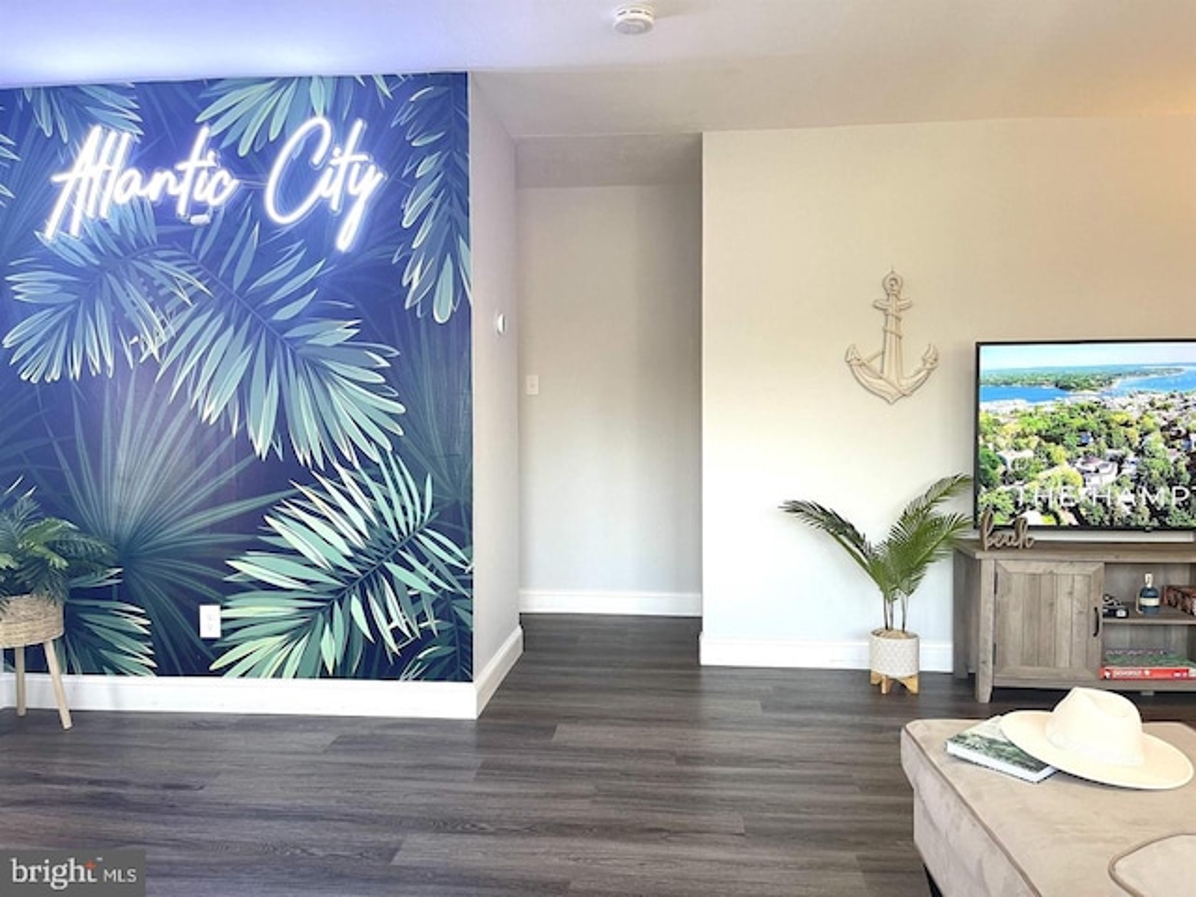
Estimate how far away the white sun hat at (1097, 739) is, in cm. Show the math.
Edge pixels: (1002, 716), (1192, 780)
Actual size ≈ 38.7 cm
Apparent size = √((1192 − 1002)² + (780 − 716)²) = 200 px
Focal length ≈ 810 px
Depth = focal length × actual size / apparent size = 810 × 38.7 / 200 = 156.7 cm
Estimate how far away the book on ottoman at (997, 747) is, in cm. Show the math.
Edge pixels: (950, 736), (1055, 772)
Actual size ≈ 22.5 cm
Apparent size = √((1055 − 950)² + (772 − 736)²) = 111 px
Depth = focal length × actual size / apparent size = 810 × 22.5 / 111 = 164.2 cm
